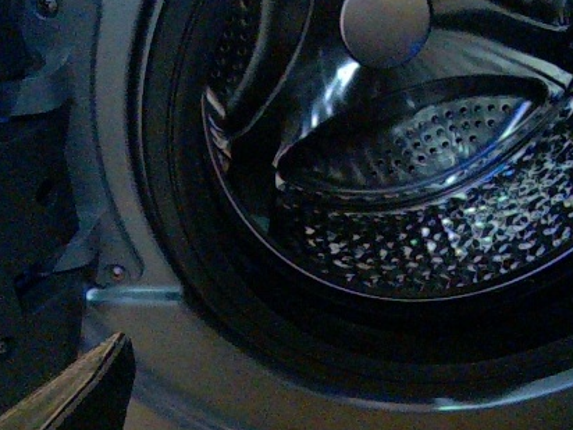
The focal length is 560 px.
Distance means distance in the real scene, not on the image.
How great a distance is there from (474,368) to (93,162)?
28.9 centimetres

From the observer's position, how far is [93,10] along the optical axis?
251 millimetres

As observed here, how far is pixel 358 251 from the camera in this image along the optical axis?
2.090ft

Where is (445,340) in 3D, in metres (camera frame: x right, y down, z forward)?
(0.123, 0.096, 0.419)

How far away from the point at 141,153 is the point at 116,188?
0.027 meters

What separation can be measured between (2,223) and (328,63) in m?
0.539

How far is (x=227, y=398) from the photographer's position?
0.372 meters

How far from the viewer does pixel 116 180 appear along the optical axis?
0.294 meters

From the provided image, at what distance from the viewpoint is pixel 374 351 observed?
0.400 metres

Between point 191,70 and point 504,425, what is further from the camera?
point 504,425

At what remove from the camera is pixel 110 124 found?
278 mm

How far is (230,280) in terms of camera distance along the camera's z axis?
1.091 feet

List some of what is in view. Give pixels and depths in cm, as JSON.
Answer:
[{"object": "cream round hub", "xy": [385, 20], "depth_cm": 67.3}, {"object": "perforated steel drum", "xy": [456, 173], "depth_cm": 74.4}]

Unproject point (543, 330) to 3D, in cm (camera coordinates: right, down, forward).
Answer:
(18.6, 8.4, 39.1)

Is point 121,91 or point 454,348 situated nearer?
point 121,91

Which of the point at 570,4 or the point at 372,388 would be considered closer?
the point at 372,388

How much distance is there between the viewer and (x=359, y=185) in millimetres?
754

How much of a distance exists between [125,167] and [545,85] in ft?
2.041
